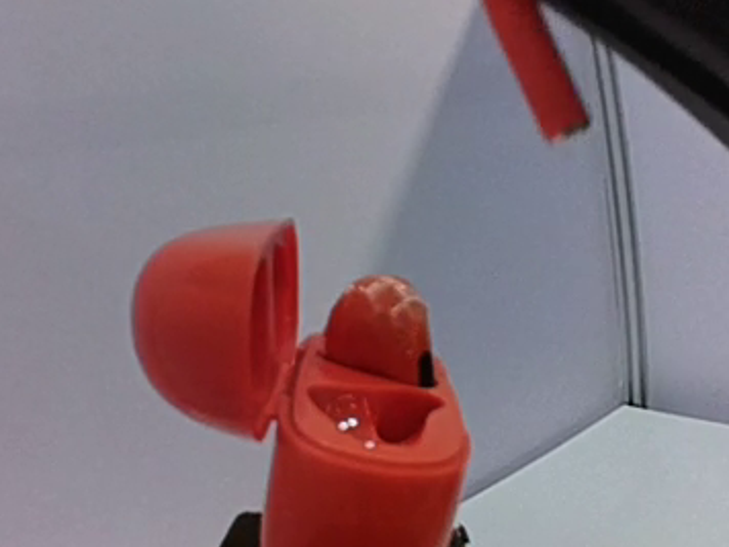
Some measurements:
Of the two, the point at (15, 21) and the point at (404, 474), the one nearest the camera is the point at (404, 474).
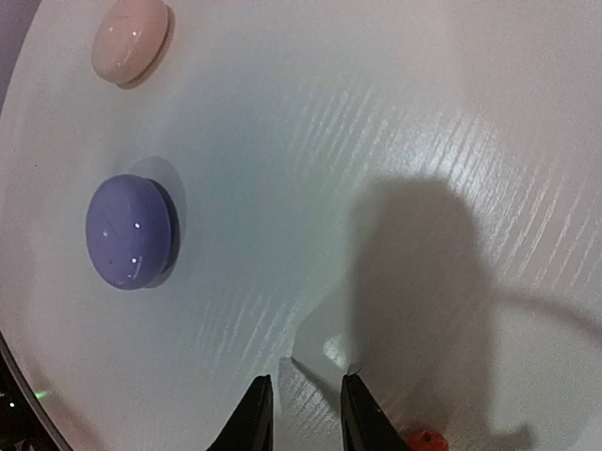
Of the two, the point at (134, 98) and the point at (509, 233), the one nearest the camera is the point at (509, 233).
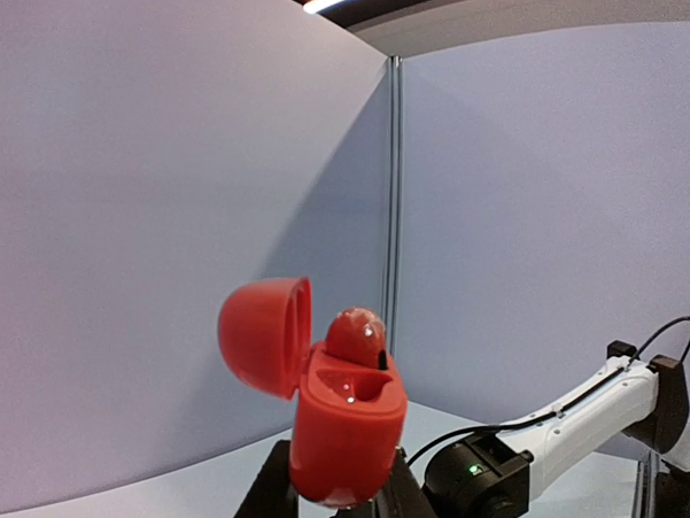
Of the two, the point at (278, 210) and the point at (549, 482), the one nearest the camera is the point at (549, 482).
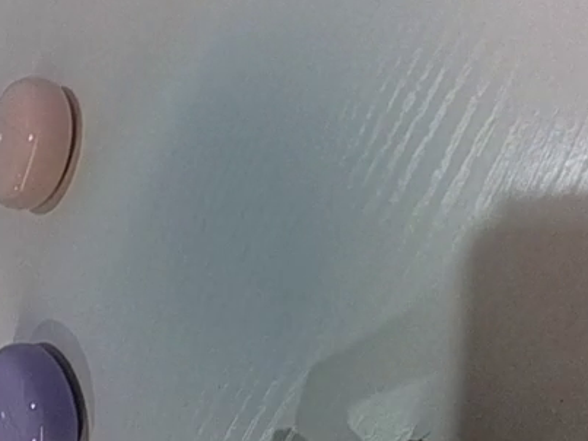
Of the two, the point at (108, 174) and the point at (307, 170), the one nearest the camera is the point at (307, 170).
